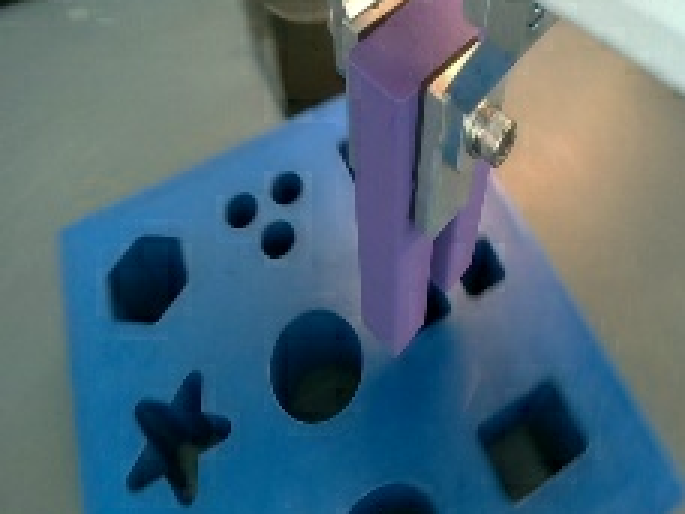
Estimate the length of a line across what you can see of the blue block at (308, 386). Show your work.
Physical size ~ 24.4 cm
Opposite edges: (75, 409), (605, 359)
Apparent size = sqrt((605 - 75)**2 + (409 - 359)**2) = 532 px
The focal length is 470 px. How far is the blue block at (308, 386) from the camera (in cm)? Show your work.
Depth = focal length * physical size / apparent size = 470 * 24.4 / 532 = 21.6 cm
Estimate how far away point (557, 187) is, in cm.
32.3
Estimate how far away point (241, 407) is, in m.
0.212
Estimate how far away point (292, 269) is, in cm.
24.2
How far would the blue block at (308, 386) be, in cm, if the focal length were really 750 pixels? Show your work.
Depth = focal length * physical size / apparent size = 750 * 24.4 / 532 = 34.4 cm
